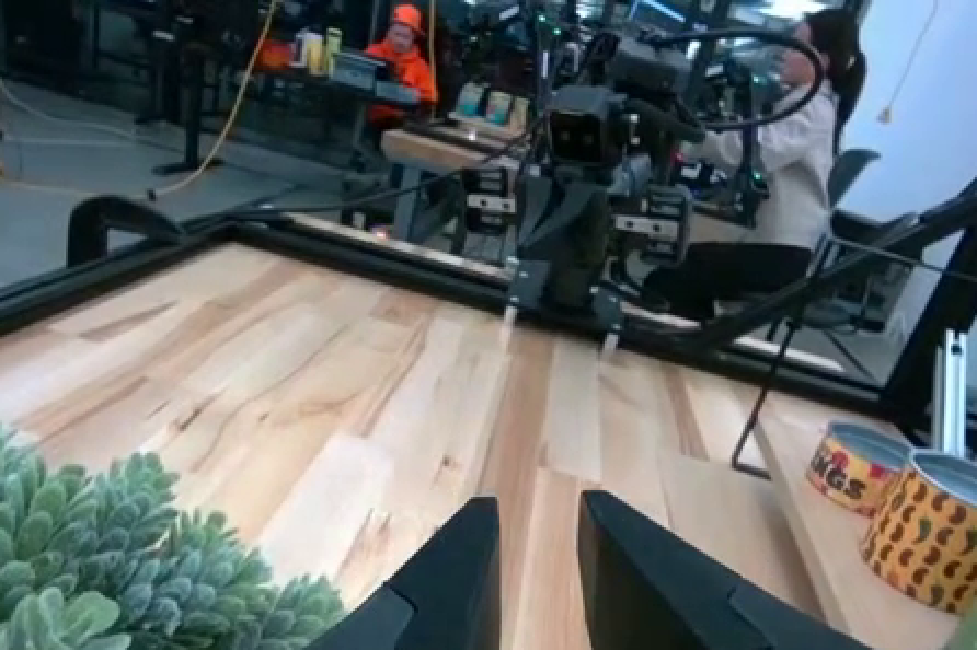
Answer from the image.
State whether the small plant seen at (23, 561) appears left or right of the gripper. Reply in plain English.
Left, that's it.

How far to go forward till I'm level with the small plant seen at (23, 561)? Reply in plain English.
1.5 centimeters or so.

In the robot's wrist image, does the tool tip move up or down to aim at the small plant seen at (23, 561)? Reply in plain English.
Down in the wrist-cam view.

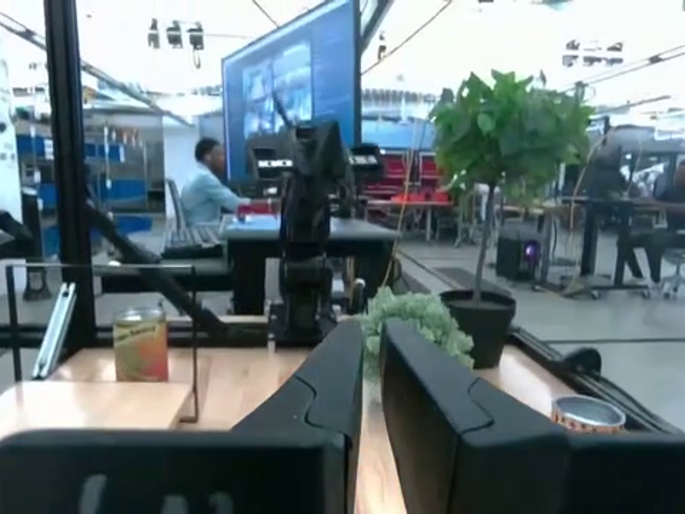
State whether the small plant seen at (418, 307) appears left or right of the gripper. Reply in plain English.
Right, that's it.

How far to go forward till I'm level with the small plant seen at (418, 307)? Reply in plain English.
38.4 centimeters or so.

